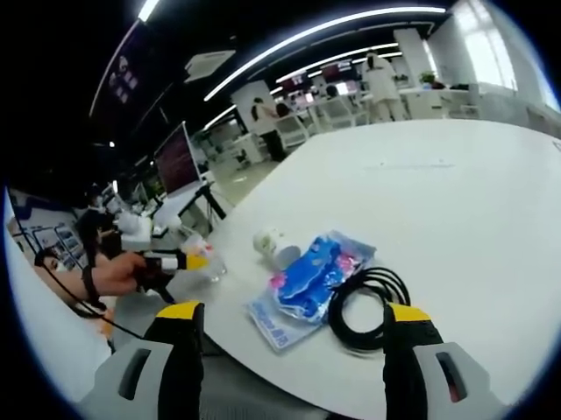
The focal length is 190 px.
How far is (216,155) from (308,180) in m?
4.65

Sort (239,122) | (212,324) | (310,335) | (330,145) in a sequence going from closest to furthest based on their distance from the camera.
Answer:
1. (310,335)
2. (212,324)
3. (330,145)
4. (239,122)

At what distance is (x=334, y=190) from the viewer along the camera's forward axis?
50.4 centimetres

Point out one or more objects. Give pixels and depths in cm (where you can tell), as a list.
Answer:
- white table (437,202): 29.7 cm
- coiled black cable (364,306)
- blue plastic packet (316,272): 26.8 cm

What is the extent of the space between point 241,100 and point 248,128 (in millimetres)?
845

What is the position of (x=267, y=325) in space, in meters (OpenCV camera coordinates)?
(-0.031, 0.161, 0.241)

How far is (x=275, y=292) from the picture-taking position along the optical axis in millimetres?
265

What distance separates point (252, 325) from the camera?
0.27 meters

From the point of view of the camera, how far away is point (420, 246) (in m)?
0.25

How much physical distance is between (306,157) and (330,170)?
0.25m

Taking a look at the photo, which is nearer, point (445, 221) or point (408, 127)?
point (445, 221)

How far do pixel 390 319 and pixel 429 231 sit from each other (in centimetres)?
26.9

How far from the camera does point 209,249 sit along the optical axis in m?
0.37

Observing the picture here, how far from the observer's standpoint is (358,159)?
1.976 ft

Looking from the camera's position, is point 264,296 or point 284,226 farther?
point 284,226

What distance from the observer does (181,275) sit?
1.580 ft

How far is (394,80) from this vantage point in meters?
1.74

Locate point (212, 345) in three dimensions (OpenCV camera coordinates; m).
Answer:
(-0.139, 0.234, 0.259)
